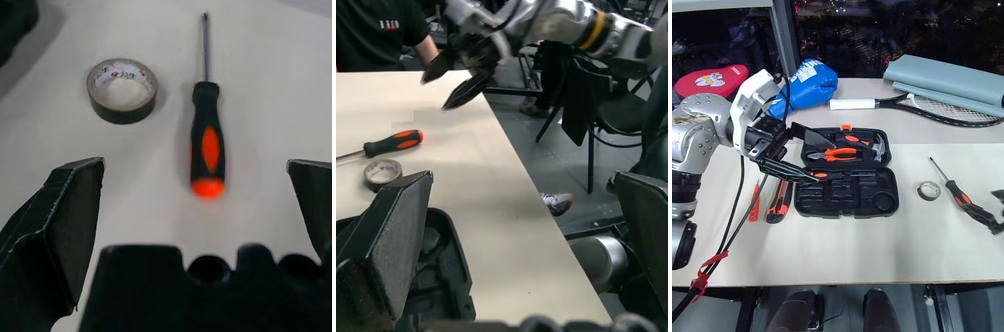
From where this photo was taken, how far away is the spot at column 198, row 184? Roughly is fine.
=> about 8 inches
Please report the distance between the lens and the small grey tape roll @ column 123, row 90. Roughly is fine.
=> about 10 inches
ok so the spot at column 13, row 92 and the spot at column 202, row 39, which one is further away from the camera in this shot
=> the spot at column 202, row 39
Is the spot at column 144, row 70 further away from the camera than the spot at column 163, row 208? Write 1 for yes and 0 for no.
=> 1
